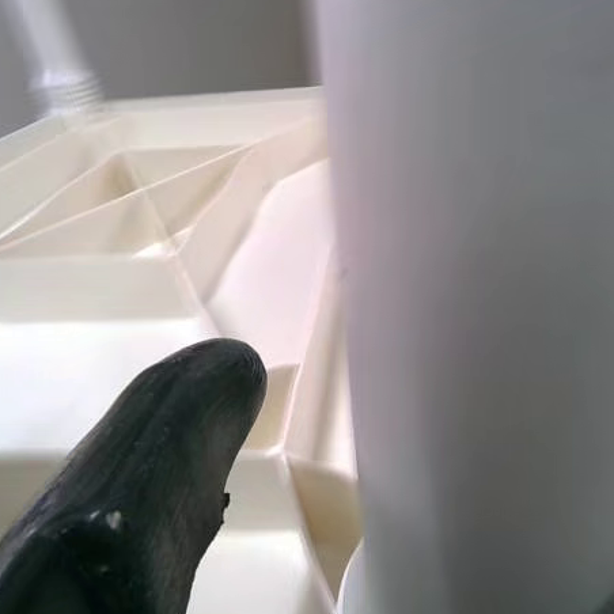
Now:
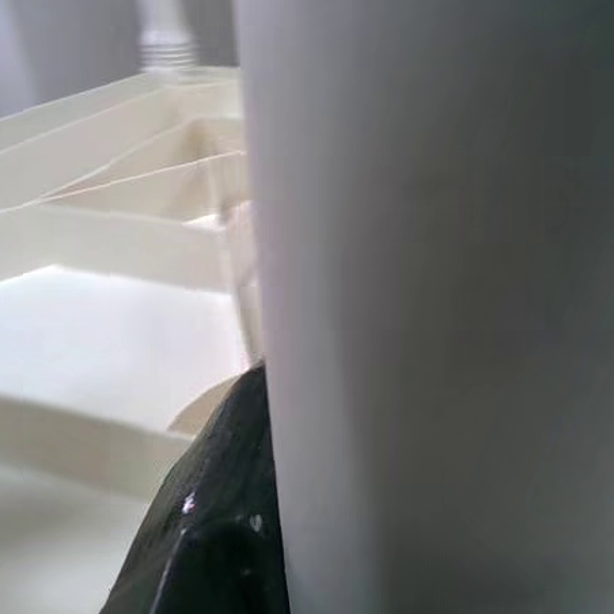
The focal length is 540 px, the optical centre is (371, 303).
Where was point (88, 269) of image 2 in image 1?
[39, 320]
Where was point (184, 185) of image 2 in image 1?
[119, 220]
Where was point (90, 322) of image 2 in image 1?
[54, 371]
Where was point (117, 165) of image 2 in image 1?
[43, 212]
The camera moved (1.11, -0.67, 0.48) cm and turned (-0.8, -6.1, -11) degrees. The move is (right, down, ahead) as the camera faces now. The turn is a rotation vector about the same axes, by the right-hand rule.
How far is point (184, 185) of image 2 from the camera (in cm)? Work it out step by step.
Same point in image 1: (119, 220)
Lens distortion: small
With the camera's turn undone = (119, 220) rotated by (0.8, 6.1, 11) degrees = (205, 176)
Shift in x = 205 - 184 = 21 px
Pixels from centre = 205 - 371 = -166 px
Depth = (focal length * move right - pixels from centre * move ahead) / shift = (540 * 1.11 - (-166) * 0.48) / 21 = (599.4 - (-79.68)) / 21 = 679.08 / 21 = 32.3 cm
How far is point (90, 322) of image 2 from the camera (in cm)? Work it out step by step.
Same point in image 1: (54, 371)
Lens distortion: small
With the camera's turn undone = (54, 371) rotated by (0.8, 6.1, 11) degrees = (121, 307)
Shift in x = 121 - 90 = 31 px
Pixels from centre = 121 - 371 = -250 px
Depth = (focal length * move right - pixels from centre * move ahead) / shift = (540 * 1.11 - (-250) * 0.48) / 31 = (599.4 - (-120)) / 31 = 719.4 / 31 = 23.2 cm
